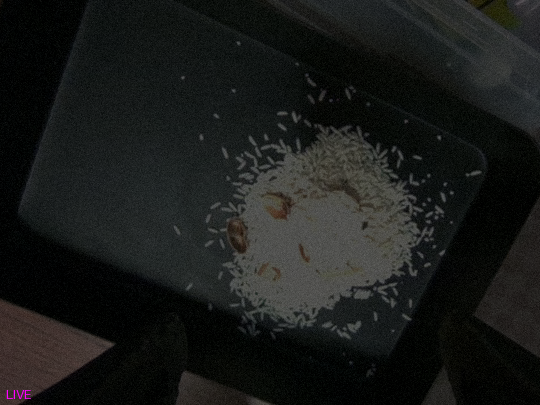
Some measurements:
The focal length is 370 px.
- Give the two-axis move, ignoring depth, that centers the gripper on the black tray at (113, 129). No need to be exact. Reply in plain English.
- Shift 4 in to the left and 1 in up.
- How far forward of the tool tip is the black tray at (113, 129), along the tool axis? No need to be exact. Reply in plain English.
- That'd be 5 in.
